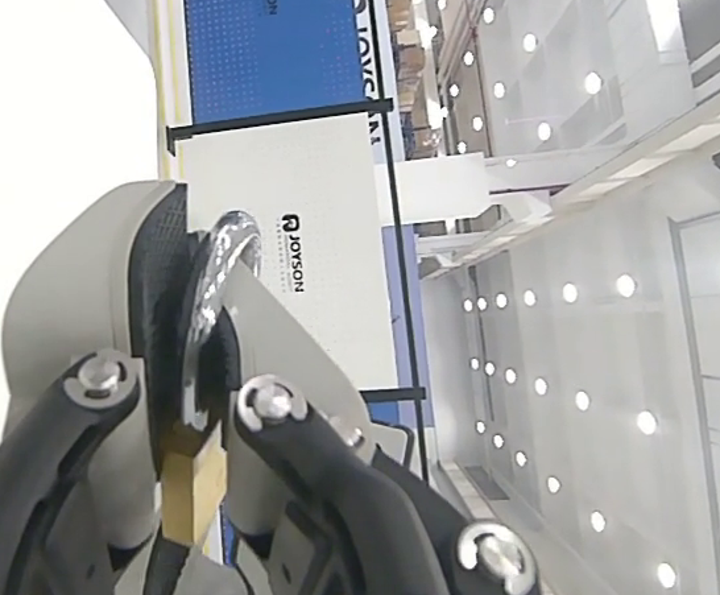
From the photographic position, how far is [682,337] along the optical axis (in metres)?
5.095

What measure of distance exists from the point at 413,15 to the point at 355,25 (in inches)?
133.44

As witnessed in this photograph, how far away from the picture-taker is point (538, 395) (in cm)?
669.0

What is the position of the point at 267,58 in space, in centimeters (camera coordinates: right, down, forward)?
(-44.6, -119.9, 309.2)

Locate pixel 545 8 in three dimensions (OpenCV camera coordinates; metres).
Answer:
(1.536, -2.404, 5.536)

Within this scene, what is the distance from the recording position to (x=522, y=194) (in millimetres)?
5678

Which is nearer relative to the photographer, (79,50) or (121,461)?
(121,461)

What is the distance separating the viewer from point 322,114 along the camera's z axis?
3084 millimetres

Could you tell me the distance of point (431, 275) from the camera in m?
6.849

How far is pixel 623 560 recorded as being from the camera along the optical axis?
581.3cm

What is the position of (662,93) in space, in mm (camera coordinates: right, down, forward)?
(1986, -1365, 4615)

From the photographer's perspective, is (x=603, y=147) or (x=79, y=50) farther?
(x=603, y=147)

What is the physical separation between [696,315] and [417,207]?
6.708 feet

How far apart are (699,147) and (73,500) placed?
520.2 cm

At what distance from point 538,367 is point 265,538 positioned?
6.815 metres

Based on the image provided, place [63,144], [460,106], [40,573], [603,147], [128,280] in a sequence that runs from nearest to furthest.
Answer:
[40,573]
[128,280]
[63,144]
[603,147]
[460,106]

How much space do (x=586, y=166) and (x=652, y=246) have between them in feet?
2.477

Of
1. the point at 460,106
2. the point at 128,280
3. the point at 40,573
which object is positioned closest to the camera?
the point at 40,573

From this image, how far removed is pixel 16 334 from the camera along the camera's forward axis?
9.6 cm

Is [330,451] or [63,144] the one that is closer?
[330,451]

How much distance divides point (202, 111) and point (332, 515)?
3.266 meters

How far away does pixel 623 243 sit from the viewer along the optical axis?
5.571m

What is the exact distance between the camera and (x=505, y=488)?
7.005 meters
